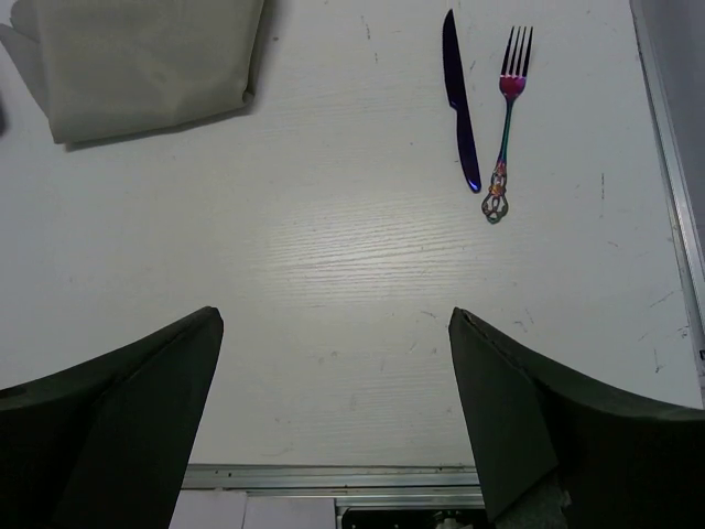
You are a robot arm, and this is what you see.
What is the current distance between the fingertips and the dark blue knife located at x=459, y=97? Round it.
15 inches
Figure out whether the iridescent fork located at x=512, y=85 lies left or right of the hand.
Right
